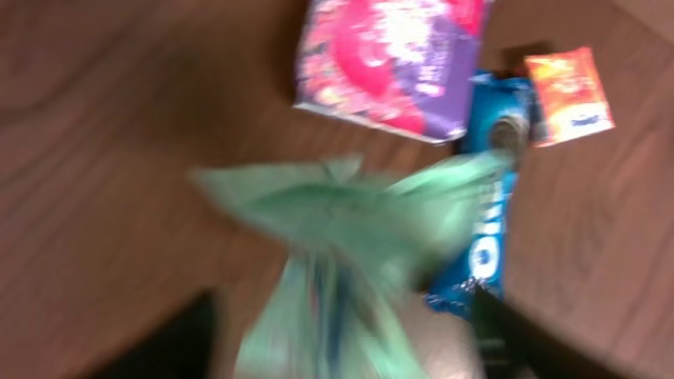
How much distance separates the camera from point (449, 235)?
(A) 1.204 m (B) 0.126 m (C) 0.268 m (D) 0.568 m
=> (C) 0.268 m
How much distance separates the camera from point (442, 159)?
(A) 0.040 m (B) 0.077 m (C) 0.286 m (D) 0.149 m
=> (C) 0.286 m
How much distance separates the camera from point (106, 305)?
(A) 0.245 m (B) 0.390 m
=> (A) 0.245 m
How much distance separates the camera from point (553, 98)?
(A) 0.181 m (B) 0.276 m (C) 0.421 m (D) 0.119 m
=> (B) 0.276 m
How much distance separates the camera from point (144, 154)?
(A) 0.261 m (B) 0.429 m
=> (A) 0.261 m
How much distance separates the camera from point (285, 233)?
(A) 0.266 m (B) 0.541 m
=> (A) 0.266 m
